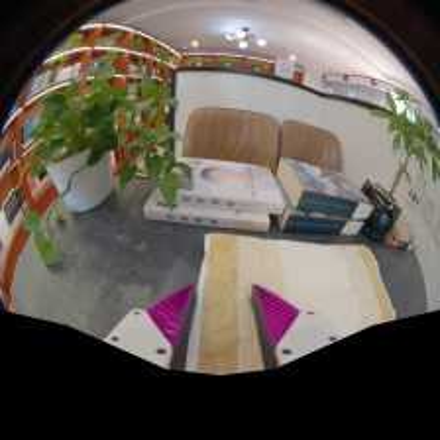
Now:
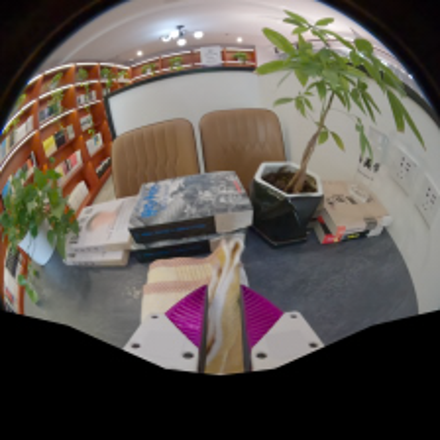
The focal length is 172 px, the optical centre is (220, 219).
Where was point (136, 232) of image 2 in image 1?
[306, 196]
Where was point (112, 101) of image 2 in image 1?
[180, 76]
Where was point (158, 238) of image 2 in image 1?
[317, 209]
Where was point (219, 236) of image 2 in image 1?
[352, 221]
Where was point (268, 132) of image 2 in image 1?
[330, 154]
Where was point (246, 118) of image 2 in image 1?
[317, 136]
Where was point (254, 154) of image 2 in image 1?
hidden
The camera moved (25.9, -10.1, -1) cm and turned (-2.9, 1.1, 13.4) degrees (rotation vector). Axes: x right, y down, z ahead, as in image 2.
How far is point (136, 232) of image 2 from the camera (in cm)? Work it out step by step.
In image 1: (306, 196)
Lens distortion: too large to triangulate
Depth by eye ≈ 25.8 cm
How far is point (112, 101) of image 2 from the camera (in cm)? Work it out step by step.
In image 1: (180, 76)
Lens distortion: too large to triangulate
Depth by eye ≈ 83.1 cm
